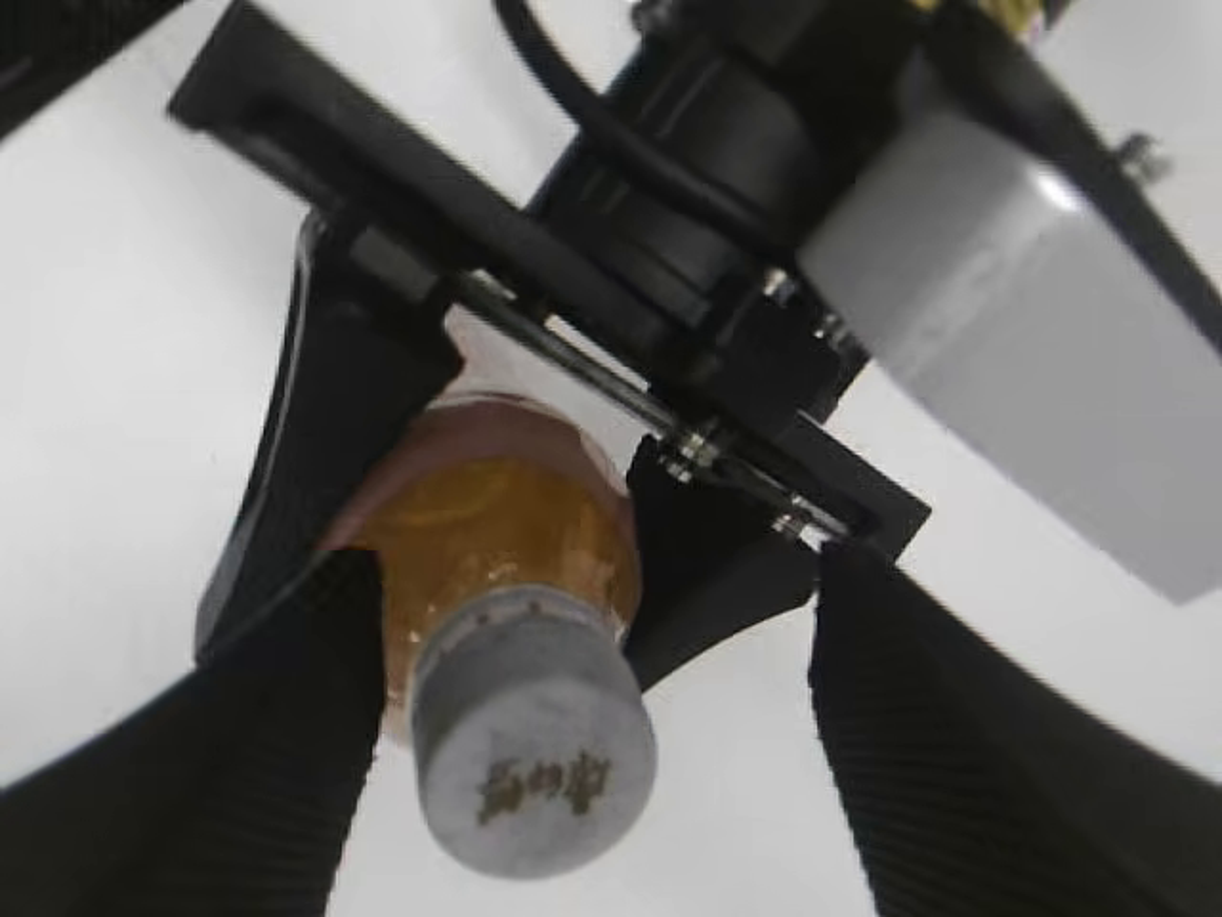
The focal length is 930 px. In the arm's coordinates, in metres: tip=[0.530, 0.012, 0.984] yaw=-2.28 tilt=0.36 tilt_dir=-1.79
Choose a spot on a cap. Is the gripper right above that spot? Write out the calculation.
Cap: at (535, 738)
Where the gripper would land: (606, 620)
Error right in the image ≈ -0.014 m
Error up in the image ≈ -0.003 m
Image right, in the arm's axes = (cos(yaw), sin(yaw)) = (cos(-2.28), sin(-2.28)) = (-0.651, -0.759)
Image up, in the arm's axes = (-sin(yaw), cos(yaw)) = (0.759, -0.651)
Move = error right * image right + error up * image up = -0.014 * (-0.651, -0.759) + (-0.003) * (0.759, -0.651) = (0.007, 0.013) m
Goal = tip + move = (0.530, 0.012) + (0.007, 0.013) = (0.537, 0.025) m
Length of the move = sqrt(0.007^2 + 0.013^2) = 0.015 m
Lined up (within 0.02 m)? 0.015 < 0.02, so yes
